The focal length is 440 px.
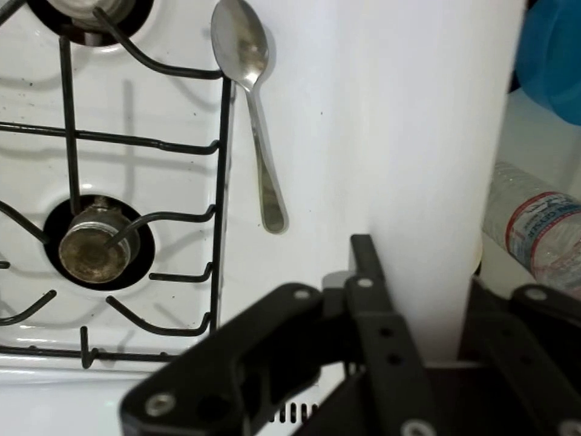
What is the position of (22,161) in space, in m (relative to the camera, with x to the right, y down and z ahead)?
(-0.235, -0.050, 0.398)

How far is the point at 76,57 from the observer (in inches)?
14.47

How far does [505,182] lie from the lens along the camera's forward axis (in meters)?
0.368

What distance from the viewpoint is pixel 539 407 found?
72 millimetres

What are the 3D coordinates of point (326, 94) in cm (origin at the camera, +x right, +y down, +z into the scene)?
(3.0, -10.1, 36.1)

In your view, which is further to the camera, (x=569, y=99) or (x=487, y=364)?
(x=569, y=99)

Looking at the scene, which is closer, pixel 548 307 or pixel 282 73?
pixel 548 307

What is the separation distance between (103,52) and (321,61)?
17.8cm

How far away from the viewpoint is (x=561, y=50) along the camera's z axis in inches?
14.83

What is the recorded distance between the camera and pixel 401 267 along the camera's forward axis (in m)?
0.126

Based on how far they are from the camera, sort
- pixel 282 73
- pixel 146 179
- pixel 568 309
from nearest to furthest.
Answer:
pixel 568 309 → pixel 282 73 → pixel 146 179

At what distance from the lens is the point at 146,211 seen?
1.380 feet

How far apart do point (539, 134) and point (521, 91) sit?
0.045m

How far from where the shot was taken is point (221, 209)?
0.398 meters

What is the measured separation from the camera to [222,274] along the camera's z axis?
0.425 meters

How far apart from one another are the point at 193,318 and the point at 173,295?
32 millimetres

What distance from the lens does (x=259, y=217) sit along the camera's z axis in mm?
403

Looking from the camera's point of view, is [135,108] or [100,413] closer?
[135,108]

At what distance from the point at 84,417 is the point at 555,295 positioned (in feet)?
1.451

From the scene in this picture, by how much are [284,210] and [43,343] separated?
0.937 ft

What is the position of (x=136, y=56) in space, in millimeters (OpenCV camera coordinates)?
(-109, -115, 319)

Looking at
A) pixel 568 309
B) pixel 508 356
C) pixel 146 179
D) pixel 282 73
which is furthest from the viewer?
pixel 146 179

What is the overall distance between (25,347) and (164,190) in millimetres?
217
